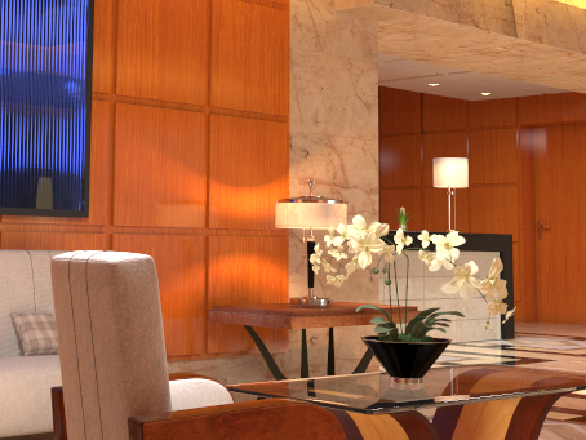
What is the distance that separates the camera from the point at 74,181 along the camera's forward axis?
6609 millimetres

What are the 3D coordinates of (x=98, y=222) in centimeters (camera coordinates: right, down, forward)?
(-116, 2, 681)

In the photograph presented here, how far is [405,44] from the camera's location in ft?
32.7

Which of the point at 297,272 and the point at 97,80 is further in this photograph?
the point at 297,272

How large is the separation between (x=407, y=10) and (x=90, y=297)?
606 cm

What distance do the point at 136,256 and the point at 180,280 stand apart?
14.6ft

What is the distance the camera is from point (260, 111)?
784 centimetres

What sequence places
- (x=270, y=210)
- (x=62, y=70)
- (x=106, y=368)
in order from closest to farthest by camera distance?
(x=106, y=368)
(x=62, y=70)
(x=270, y=210)

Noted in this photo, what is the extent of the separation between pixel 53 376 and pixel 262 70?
9.84 ft

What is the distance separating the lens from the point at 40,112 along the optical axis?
6430mm

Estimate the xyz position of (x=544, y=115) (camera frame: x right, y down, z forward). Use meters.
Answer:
(3.38, -1.43, 15.81)

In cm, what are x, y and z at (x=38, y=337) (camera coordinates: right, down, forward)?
(-132, 61, 590)

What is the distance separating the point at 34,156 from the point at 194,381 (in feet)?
10.7

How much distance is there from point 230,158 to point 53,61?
1.57 meters

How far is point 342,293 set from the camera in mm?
8538

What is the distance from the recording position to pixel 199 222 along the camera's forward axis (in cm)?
742

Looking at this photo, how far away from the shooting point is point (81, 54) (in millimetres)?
6646

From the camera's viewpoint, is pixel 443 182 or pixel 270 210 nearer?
pixel 270 210

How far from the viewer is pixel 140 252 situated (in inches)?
277

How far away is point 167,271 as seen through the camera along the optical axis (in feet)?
23.7

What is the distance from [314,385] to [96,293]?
1.48m

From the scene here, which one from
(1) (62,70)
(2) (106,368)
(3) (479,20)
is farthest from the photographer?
(3) (479,20)

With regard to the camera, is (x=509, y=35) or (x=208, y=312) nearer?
(x=208, y=312)
